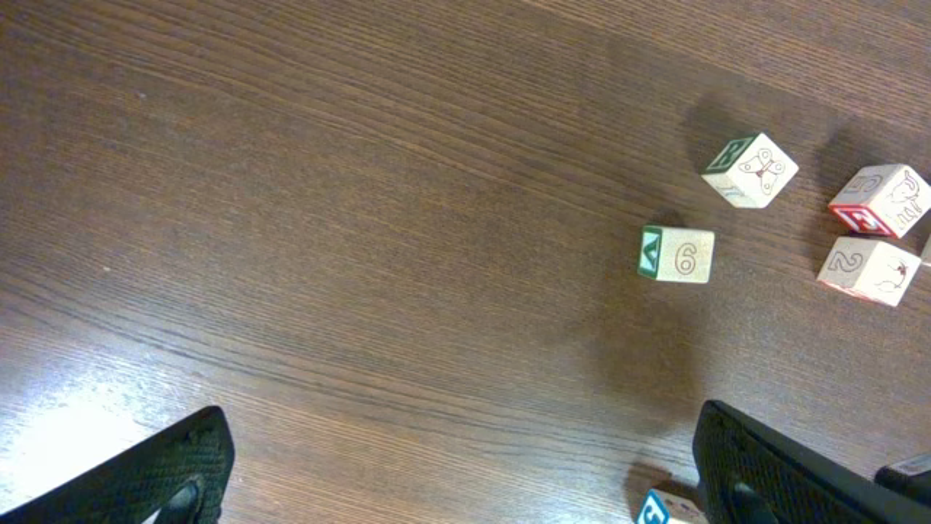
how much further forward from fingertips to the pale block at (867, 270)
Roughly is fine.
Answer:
173 mm
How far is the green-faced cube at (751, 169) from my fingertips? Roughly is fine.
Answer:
246 mm
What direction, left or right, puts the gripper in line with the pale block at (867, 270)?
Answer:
right
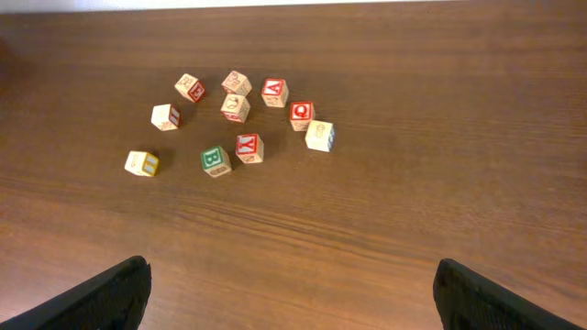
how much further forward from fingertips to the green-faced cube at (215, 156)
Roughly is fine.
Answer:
317 mm
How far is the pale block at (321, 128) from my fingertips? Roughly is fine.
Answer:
326 mm
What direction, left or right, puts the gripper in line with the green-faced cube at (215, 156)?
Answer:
left
